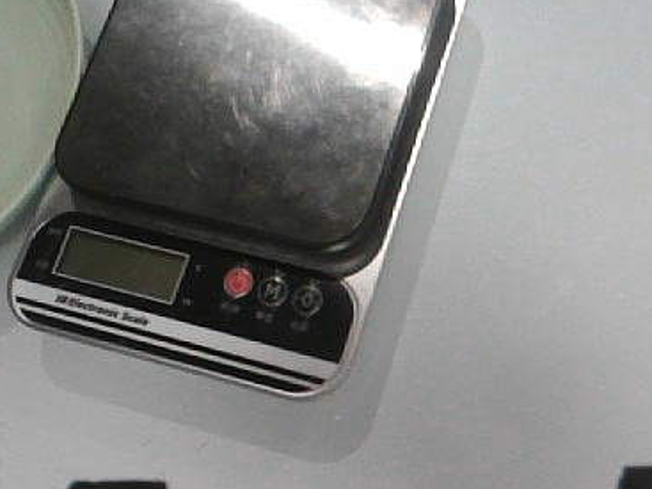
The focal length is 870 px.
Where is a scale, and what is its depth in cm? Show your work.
Location: (246, 123)
Edge pixels: (80, 83), (405, 186)
Size in the image = √((405 − 80)² + (186 − 83)²) = 341 px
Physical size ≈ 14.2 cm
Distance from the camera = focal length × physical size ÷ size in the image = 870 × 14.2 ÷ 341 = 36.2 cm
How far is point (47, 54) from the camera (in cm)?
40.6
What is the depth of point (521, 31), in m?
0.384
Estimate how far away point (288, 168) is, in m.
0.336
